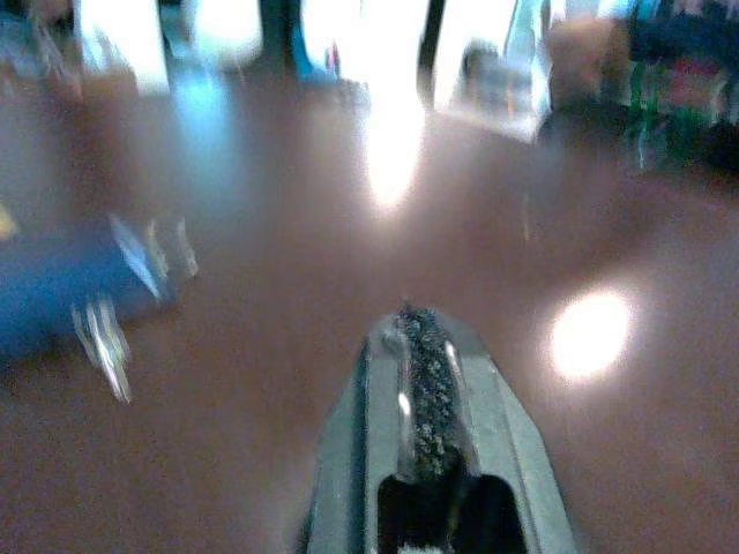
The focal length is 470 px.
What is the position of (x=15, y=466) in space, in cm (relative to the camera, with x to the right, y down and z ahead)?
(-13.2, 7.4, 17.3)

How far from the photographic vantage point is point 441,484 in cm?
6.6

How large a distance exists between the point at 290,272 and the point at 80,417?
142 mm

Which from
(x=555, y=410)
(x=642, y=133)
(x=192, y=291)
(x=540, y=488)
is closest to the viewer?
(x=540, y=488)

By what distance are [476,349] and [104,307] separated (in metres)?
0.234

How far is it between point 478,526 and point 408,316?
3.9cm

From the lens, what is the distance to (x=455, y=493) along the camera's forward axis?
6.6 cm

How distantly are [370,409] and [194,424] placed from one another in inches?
6.02

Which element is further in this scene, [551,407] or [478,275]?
[478,275]

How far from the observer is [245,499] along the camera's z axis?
0.565ft

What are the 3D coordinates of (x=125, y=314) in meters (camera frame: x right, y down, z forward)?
(-0.132, 0.024, 0.251)

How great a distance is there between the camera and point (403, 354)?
0.083 meters

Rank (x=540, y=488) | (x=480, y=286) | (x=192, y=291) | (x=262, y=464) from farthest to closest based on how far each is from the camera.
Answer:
(x=480, y=286) → (x=192, y=291) → (x=262, y=464) → (x=540, y=488)

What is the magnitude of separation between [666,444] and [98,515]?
23.9 cm

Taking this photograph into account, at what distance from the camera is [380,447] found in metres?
0.067

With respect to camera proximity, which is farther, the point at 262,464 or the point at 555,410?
the point at 555,410

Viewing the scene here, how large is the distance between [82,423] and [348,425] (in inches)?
6.71

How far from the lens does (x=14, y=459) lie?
17.6cm

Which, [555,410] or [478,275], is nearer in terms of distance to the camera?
[555,410]

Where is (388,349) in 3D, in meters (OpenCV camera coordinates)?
(0.003, 0.015, 0.086)

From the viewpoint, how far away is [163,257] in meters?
0.297

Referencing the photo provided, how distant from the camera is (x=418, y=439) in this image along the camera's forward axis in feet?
0.226

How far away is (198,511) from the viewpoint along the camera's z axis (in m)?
0.167
